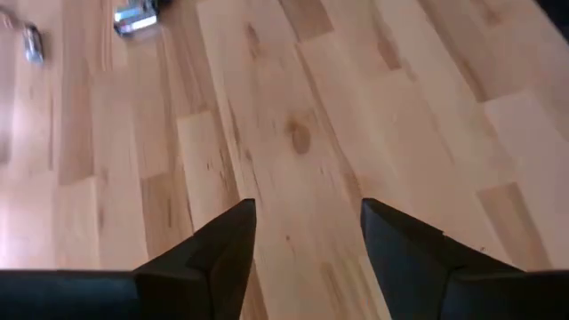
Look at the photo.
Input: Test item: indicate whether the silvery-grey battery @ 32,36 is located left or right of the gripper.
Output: For the silvery-grey battery @ 32,36, it's left.
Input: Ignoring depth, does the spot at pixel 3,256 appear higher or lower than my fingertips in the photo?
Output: In the photo, the spot at pixel 3,256 appears lower than the fingertips.
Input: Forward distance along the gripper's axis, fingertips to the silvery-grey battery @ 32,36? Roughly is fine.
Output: Looks like 26 centimetres.
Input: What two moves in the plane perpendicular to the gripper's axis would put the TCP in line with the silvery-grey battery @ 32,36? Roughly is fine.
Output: It's 31 centimetres left and 8 centimetres up.
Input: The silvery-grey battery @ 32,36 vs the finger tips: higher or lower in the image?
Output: In the image, the silvery-grey battery @ 32,36 appears higher than the finger tips.
